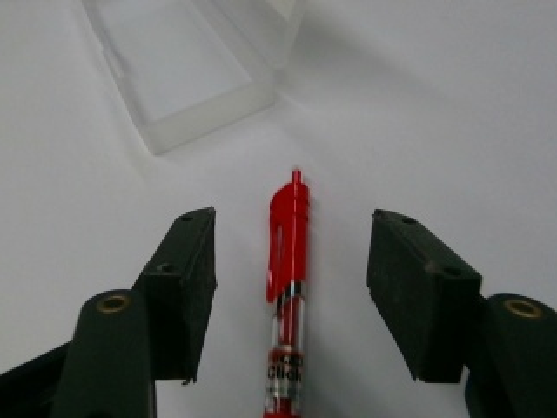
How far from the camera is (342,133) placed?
0.187 meters

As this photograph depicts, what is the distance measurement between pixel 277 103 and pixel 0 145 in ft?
0.510

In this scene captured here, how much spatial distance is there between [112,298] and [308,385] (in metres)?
0.086

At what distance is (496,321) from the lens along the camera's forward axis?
0.065m

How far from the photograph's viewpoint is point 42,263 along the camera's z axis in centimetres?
16.0

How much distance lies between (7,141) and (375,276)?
21.1 cm

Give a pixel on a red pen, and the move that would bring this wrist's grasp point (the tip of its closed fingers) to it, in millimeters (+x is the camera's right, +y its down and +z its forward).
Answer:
(288, 265), offset (2, 15, 31)

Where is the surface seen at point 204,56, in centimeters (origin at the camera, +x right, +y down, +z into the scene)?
(-4.5, -9.3, 22.7)

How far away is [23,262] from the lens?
16.1cm

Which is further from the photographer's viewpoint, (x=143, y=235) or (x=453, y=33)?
(x=453, y=33)

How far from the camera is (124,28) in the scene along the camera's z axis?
9.84 inches

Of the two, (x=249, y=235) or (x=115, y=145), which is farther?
(x=115, y=145)

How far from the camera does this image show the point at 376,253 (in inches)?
3.87

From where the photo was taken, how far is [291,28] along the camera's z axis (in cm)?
17.8

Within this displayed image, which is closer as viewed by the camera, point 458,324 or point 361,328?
point 458,324

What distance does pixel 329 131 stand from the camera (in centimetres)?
18.8

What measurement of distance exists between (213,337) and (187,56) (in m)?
0.170

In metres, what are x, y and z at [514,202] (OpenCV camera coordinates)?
(0.097, -0.003, 0.161)
